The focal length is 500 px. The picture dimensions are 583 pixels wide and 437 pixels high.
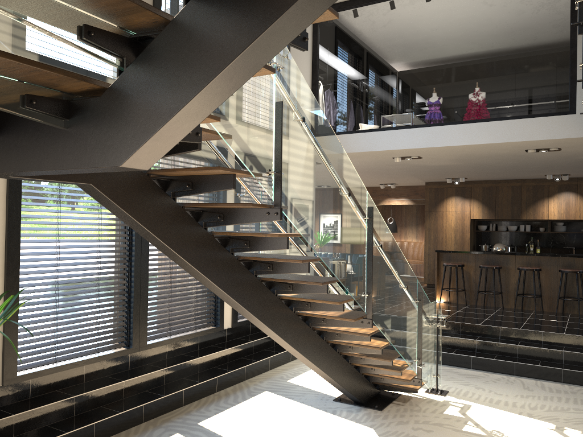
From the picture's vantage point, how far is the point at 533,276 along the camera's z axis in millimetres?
8831

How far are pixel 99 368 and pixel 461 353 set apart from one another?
491 cm

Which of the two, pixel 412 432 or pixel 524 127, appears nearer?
pixel 412 432

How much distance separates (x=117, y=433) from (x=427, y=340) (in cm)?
346

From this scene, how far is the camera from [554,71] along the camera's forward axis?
27272mm

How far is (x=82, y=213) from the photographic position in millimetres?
4993

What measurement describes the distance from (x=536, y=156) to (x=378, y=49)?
1010 inches

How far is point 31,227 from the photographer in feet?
15.0

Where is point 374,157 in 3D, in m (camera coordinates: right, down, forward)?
(1.48, -1.21, 8.94)

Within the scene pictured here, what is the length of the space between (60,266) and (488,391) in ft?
16.6

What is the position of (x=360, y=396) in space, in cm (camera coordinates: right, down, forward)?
(75, 186, 550)

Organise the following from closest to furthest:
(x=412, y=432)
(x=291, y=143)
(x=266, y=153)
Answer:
(x=266, y=153), (x=291, y=143), (x=412, y=432)

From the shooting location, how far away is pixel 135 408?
4.86 meters

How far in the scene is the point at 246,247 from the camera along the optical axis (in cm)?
345

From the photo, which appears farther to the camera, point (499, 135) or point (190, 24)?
point (499, 135)

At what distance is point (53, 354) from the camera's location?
4.77m

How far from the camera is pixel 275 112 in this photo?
118 inches

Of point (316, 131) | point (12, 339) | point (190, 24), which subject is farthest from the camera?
point (12, 339)

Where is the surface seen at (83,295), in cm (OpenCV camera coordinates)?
(-216, 72, 524)

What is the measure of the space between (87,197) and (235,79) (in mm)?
4012

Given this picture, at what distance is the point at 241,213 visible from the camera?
3.11 metres

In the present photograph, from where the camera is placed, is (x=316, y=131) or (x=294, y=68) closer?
(x=294, y=68)

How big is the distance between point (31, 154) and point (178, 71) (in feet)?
2.50
